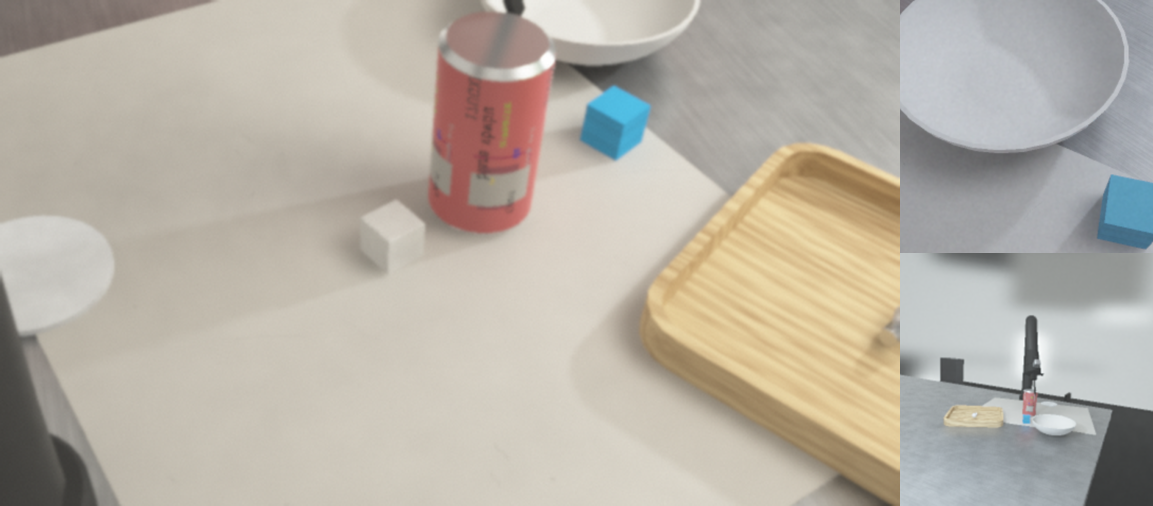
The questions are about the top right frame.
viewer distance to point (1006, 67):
31.0 cm
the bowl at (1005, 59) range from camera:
31.5 cm
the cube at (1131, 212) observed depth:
21.4 cm
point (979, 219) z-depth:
24.6 cm
